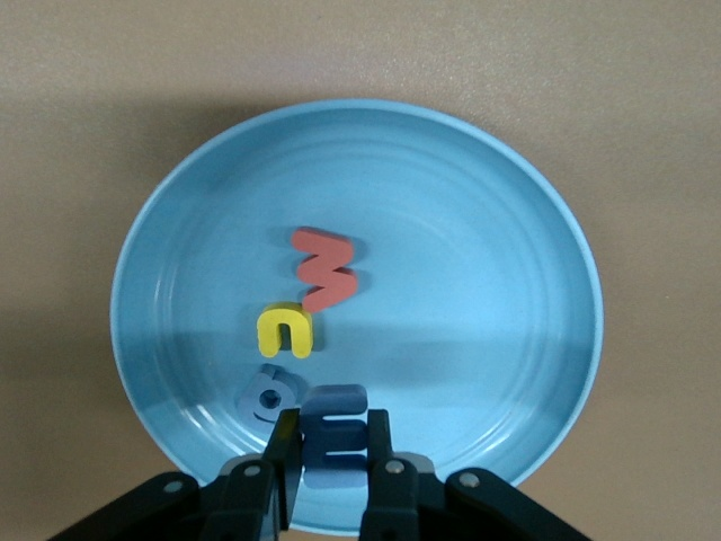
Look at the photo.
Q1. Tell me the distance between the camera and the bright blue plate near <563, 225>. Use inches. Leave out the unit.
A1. 6

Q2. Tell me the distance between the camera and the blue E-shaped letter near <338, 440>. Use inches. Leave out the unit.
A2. 6

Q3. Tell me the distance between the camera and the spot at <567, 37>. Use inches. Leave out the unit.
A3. 6

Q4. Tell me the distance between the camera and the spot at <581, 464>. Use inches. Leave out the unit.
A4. 9

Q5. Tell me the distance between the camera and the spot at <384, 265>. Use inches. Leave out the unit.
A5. 7

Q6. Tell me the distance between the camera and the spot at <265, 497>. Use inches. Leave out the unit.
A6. 4

